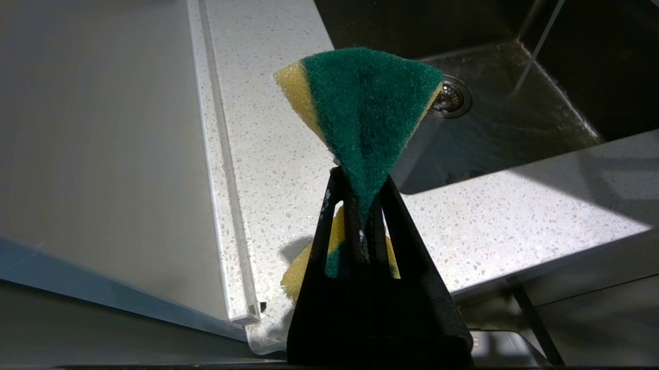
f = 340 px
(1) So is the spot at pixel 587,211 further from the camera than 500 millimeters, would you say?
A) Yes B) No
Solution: B
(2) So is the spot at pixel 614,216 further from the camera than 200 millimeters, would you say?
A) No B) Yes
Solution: B
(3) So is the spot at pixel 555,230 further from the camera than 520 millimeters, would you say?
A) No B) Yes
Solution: A
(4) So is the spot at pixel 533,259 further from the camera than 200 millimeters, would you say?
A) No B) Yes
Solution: B
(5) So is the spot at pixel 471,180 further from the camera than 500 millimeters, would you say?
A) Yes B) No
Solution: B
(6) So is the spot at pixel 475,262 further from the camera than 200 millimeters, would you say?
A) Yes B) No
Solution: A
